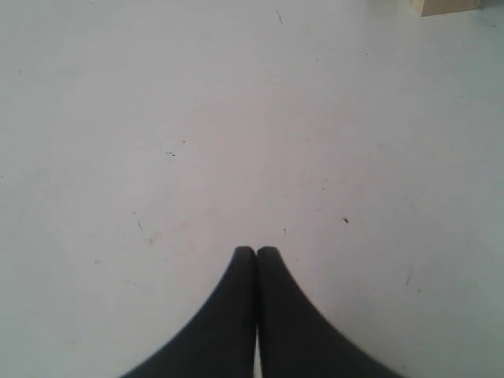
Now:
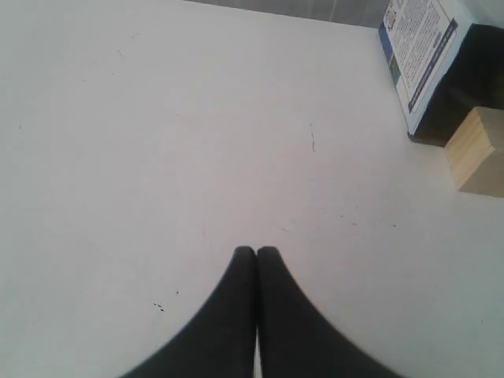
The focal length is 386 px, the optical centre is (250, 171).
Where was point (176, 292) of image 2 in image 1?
[182, 143]
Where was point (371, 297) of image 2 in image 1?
[356, 105]
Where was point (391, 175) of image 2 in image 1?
[358, 21]
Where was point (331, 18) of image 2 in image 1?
out of view
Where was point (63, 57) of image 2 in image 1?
[38, 19]
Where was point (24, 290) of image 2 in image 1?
[50, 170]
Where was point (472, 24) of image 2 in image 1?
out of view
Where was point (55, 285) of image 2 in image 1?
[76, 160]
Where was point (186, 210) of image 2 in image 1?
[175, 90]
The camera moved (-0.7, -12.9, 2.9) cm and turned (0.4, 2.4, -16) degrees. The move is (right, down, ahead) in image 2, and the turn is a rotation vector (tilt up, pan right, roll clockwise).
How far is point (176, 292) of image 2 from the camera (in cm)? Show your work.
In image 1: (182, 143)
Lens distortion: small
Without the rotation = (182, 143) rotated by (-0.4, -2.4, 16) degrees = (176, 125)
Parallax in y = 125 - 292 = -167 px
Pixels from centre = 125 - 171 = -46 px
Depth = (focal length * move down - pixels from centre * move ahead) / parallax = (386 * (-12.9) - (-46) * 2.9) / (-167) = (-4979.4 - (-133.4)) / (-167) = -4846 / (-167) = 29.0 cm
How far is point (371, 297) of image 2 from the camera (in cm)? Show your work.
In image 1: (356, 105)
Lens distortion: small
Without the rotation = (356, 105) rotated by (-0.4, -2.4, 16) degrees = (352, 138)
Parallax in y = 138 - 297 = -159 px
Pixels from centre = 138 - 171 = -33 px
Depth = (focal length * move down - pixels from centre * move ahead) / parallax = (386 * (-12.9) - (-33) * 2.9) / (-159) = (-4979.4 - (-95.7)) / (-159) = -4883.7 / (-159) = 30.7 cm
